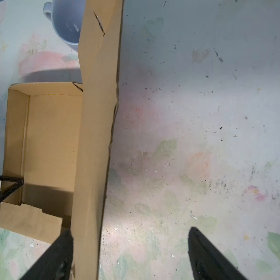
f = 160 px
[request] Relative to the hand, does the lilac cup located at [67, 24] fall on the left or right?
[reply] Left.
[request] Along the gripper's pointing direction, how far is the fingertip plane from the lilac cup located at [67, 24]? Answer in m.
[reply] 0.295 meters.
